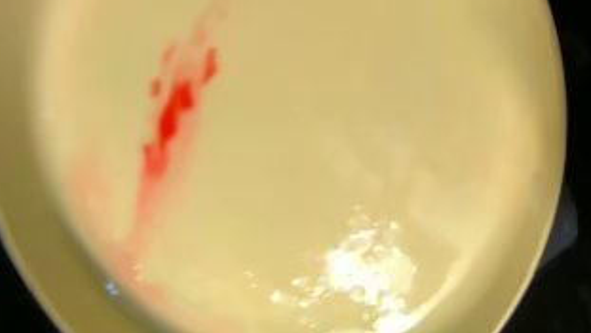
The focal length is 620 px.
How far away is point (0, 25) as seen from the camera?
209 millimetres

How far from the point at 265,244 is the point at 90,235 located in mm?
68

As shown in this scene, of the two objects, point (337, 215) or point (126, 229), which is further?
point (126, 229)

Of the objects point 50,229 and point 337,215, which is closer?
point 337,215

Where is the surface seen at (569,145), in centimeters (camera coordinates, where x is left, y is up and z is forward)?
(-7.0, 0.6, 15.1)

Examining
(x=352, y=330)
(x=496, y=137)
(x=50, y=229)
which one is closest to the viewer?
(x=496, y=137)

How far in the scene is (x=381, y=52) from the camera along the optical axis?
0.551 ft

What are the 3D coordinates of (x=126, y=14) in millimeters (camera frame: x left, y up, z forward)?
(52, 47, 204)

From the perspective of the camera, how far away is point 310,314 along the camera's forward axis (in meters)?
0.191

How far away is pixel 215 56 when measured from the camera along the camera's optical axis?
0.192m

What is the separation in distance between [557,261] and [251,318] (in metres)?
0.098

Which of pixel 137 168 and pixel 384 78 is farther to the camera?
pixel 137 168

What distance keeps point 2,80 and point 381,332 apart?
0.146m

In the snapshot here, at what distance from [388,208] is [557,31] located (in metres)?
0.066

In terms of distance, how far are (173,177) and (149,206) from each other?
0.015 m

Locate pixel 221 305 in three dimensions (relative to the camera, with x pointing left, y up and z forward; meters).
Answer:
(0.024, -0.045, 0.206)

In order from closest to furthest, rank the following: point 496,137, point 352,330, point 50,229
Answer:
point 496,137 → point 352,330 → point 50,229

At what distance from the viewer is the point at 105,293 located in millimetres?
222

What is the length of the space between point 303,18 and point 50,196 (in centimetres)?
11.1

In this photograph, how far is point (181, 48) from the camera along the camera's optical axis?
0.646 feet

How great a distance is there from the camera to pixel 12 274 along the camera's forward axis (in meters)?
0.240

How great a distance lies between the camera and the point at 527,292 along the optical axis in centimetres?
16.1

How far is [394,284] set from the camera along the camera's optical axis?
0.580 feet
